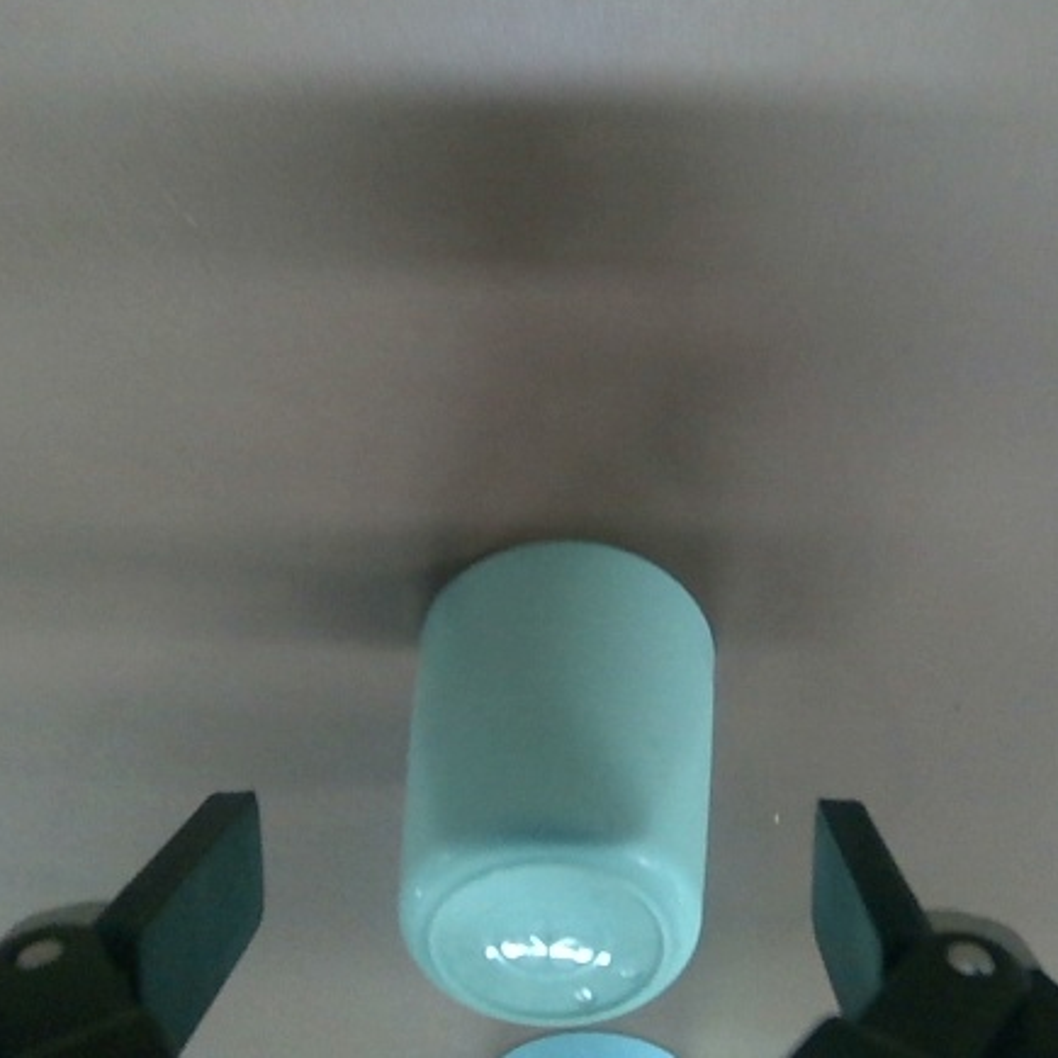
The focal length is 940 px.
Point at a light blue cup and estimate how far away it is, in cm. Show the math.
Pixel: (563, 699)
Opposite edges: (410, 775), (709, 792)
Span in pixels = √((709 − 410)² + (792 − 775)²) = 299 px
True span ≈ 6.1 cm
Depth = focal length × true span / span in pixels = 940 × 6.1 / 299 = 19.2 cm
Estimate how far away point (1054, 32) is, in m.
0.180
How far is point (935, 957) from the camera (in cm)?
10.5
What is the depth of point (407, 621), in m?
0.239
